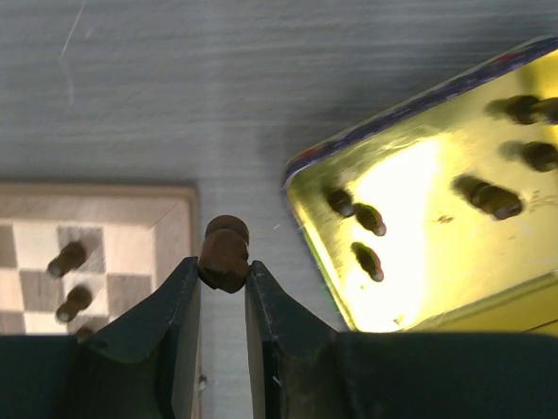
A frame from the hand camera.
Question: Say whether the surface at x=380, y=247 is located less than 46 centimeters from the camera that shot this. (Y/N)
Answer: Y

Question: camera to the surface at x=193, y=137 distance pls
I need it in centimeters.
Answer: approximately 25.5 centimeters

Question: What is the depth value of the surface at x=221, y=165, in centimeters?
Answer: approximately 26.0 centimeters

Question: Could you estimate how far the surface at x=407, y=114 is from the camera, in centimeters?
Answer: approximately 20.8 centimeters

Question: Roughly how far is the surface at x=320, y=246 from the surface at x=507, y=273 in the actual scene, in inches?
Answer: approximately 4.7 inches

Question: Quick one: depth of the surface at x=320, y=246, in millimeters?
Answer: approximately 268 millimeters

